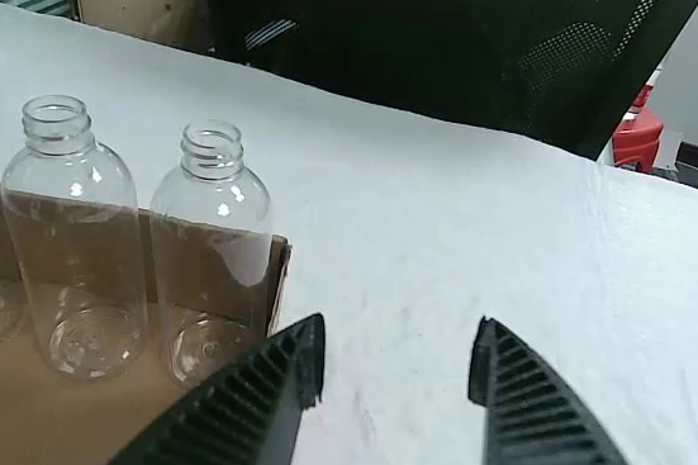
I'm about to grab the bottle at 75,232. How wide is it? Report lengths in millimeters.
Roughly 41 millimeters
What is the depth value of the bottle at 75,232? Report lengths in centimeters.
Roughly 19.5 centimeters
